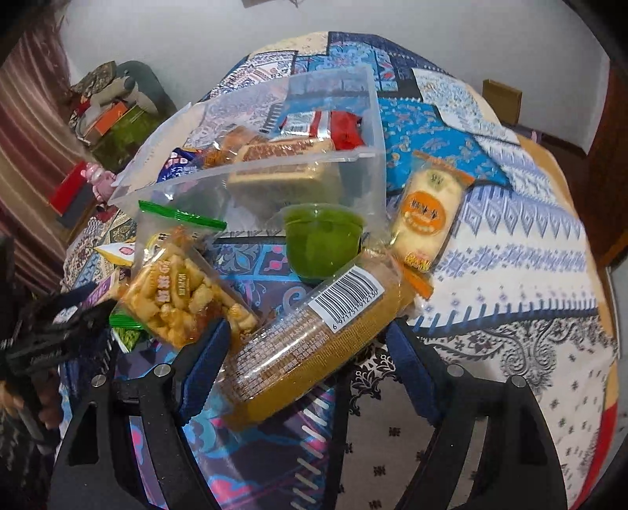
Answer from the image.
Question: i need the depth for the barcode packet located at (314, 337)
Answer: 10.1 centimeters

Question: So how far away from us is pixel (350, 272) in this picture?
Answer: 11.6 centimeters

Question: Please tell me the depth of pixel (305, 316) as seen from the camera.
Answer: 10.9 centimeters

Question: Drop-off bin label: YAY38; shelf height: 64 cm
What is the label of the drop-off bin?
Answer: The drop-off bin label is YAY38.

Question: Taking the green cup located at (322, 243) as the reference, how far behind it is pixel (290, 135) in depth?
Answer: 3.1 centimeters

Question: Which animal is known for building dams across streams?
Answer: The beaver

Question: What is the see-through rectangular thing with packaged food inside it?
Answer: A clear plastic container

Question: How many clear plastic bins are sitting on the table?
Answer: There is one clear plastic bin on the table.

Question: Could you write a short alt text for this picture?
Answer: A gripper reaches over packaged snacks and a plastic bin on a table with a patterned cloth.

